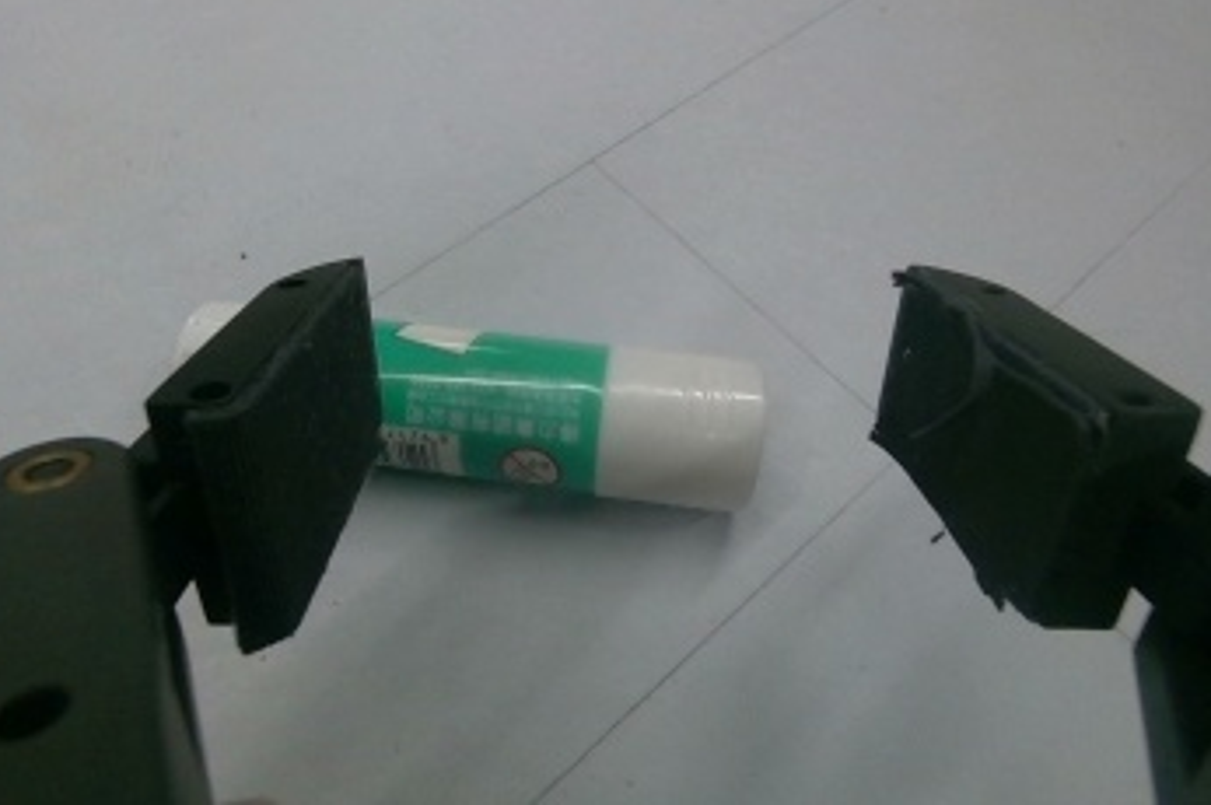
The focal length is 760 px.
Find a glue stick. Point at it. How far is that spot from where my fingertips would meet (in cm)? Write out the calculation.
Where the fingertips would meet: at (614, 352), depth ≈ 10.8 cm
Glue stick: at (575, 425), depth ≈ 12.0 cm
Ahead = object depth - fingertip depth = 12.0 - 10.8 = 1.2 cm
Right of the fingertips ≈ -0.6 cm
Down from the fingertips ≈ 1.1 cm
Straight-line distance = √(ahead² + right² + down²) = √(1.2² + (-0.6)² + 1.1²) = 1.7 cm
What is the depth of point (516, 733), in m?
0.12
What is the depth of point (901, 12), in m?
0.20
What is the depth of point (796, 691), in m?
0.12
